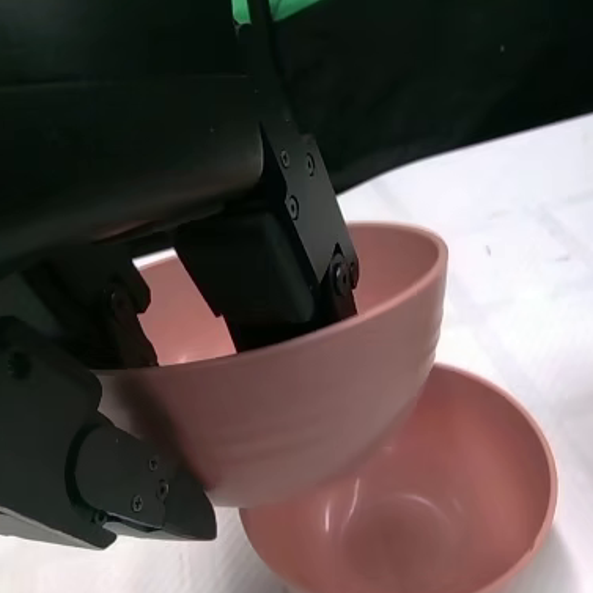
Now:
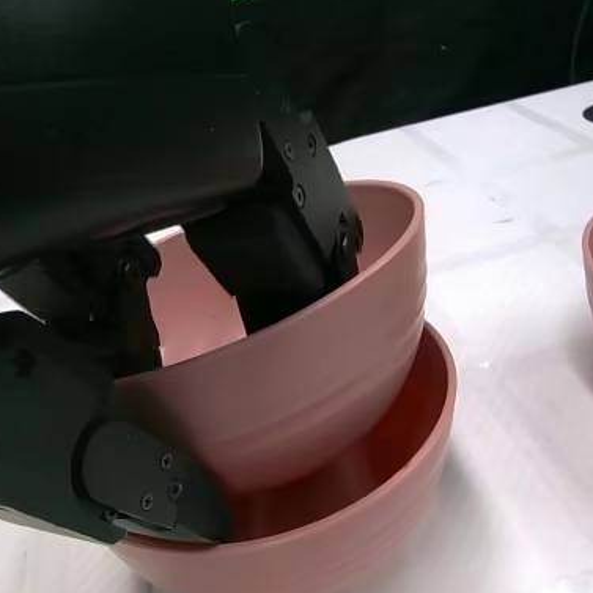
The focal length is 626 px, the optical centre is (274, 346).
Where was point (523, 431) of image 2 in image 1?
[578, 467]
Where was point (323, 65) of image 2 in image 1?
[386, 71]
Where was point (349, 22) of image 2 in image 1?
[413, 30]
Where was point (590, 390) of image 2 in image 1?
out of view
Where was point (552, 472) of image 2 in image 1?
out of view
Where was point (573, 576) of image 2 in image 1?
out of view
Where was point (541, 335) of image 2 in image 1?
out of view
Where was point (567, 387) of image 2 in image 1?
out of view
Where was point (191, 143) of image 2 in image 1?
on the gripper
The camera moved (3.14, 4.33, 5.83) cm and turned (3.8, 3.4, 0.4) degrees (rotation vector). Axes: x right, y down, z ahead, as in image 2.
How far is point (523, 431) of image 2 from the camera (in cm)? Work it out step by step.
Match in image 1: (578, 467)
Lens distortion: small
Corrected for the turn = (578, 467) rotated by (-3.8, -3.4, -0.4) degrees = (538, 505)
Parallax in y = 505 - 431 = 74 px
Pixels from centre = 505 - 346 = 159 px
Depth = (focal length · move down - pixels from centre · move ahead) / parallax = (626 · 4.33 - 159 · 5.83) / 74 = (2710.58 - 926.97) / 74 = 1783.61 / 74 = 24.1 cm
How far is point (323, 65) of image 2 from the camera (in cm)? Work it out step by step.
Match in image 1: (386, 71)
Lens distortion: small
Corrected for the turn = (386, 71) rotated by (-3.8, -3.4, -0.4) degrees = (344, 121)
Parallax in y = 121 - 65 = 56 px
Pixels from centre = 121 - 346 = -225 px
Depth = (focal length · move down - pixels from centre · move ahead) / parallax = (626 · 4.33 - (-225) · 5.83) / 56 = (2710.58 - (-1311.75)) / 56 = 4022.33 / 56 = 71.8 cm
